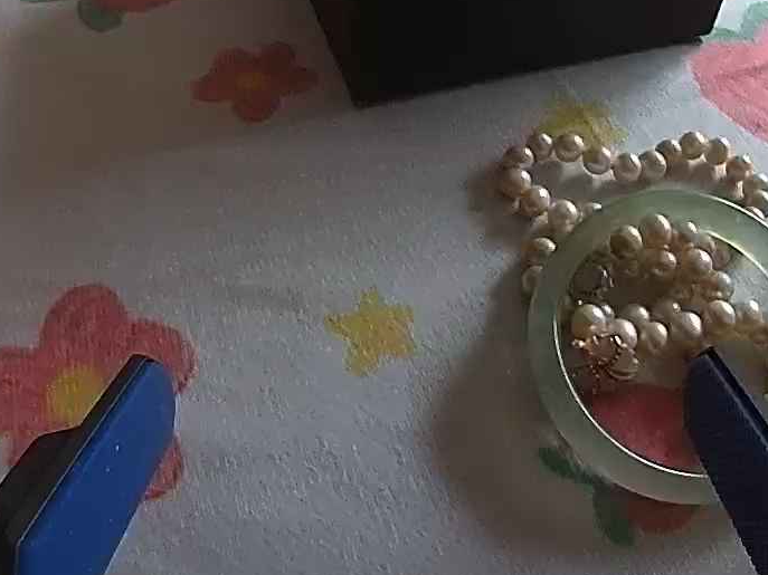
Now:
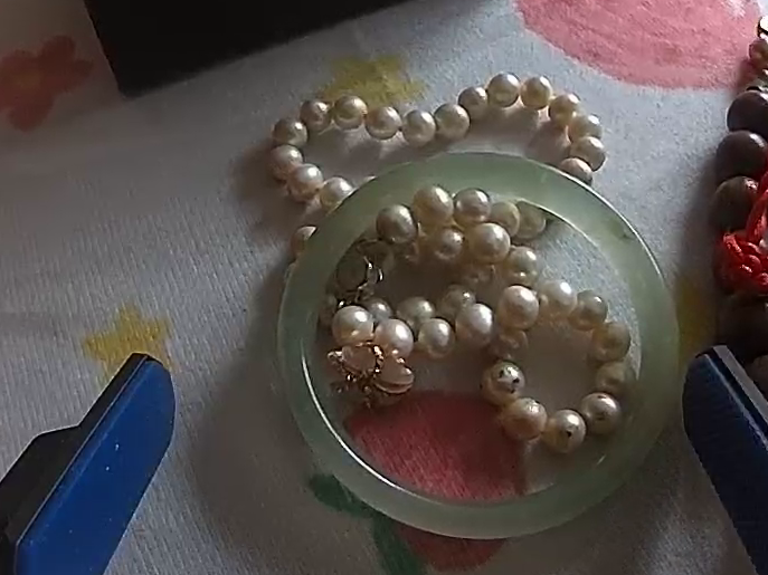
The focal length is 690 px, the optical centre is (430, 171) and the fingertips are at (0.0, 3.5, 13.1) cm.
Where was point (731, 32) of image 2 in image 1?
out of view
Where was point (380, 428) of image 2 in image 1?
[602, 409]
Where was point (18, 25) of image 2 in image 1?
[231, 24]
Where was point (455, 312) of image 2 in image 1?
[669, 319]
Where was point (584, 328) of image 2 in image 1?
[760, 342]
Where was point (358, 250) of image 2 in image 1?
[594, 260]
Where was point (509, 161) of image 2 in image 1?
[710, 201]
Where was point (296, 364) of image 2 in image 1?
[551, 348]
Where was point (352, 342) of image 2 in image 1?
[595, 333]
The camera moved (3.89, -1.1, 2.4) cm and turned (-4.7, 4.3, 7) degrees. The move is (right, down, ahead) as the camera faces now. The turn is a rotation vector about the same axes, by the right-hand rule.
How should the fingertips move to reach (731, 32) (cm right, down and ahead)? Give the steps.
Same point in image 1: out of view, so can't triangulate
Depth by eye ≈ 18.4 cm
Right of the camera ≈ 8.7 cm
Down from the camera ≈ -4.0 cm
Offset = (right, down, depth) - fingertips = (8.7, -4.0, 18.4) - (0.0, 3.5, 13.1) = (8.7, -7.5, 5.3) cm
Would the fingertips close on that exact spot? no
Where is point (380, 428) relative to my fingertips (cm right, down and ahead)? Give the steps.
Same point in image 1: (602, 409)
Lens distortion: too large to triangulate
Depth by eye ≈ 11.6 cm
Right of the camera ≈ -0.9 cm
Down from the camera ≈ 4.6 cm
Offset = (right, down, depth) - fingertips = (-0.9, 4.6, 11.6) - (0.0, 3.5, 13.1) = (-0.9, 1.1, -1.5) cm
Would the fingertips close on that exact spot? yes
